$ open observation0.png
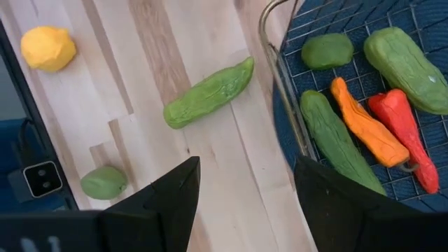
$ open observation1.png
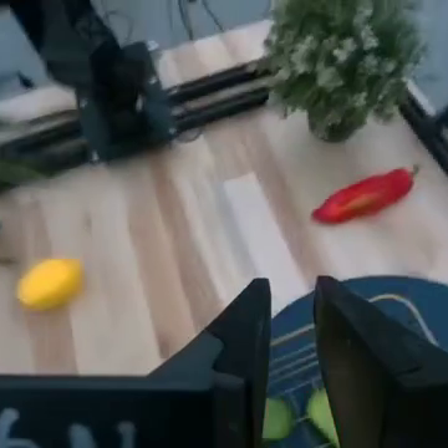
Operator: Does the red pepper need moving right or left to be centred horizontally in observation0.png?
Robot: left
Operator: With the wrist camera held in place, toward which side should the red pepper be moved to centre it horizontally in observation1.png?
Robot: left
